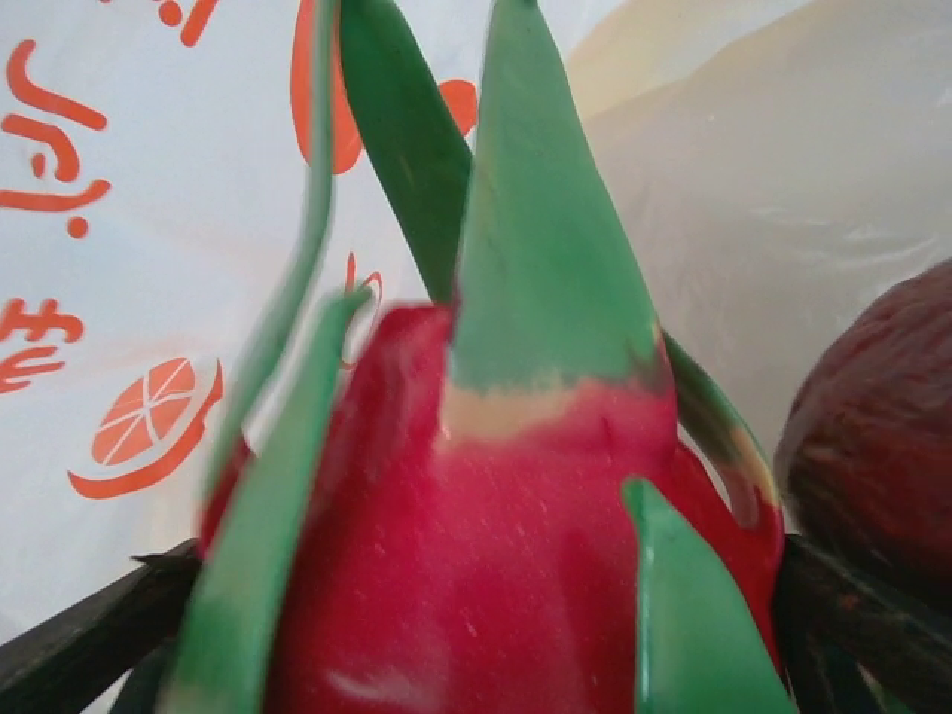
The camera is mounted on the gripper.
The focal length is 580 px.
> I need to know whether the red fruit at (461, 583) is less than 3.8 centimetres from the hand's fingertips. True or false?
True
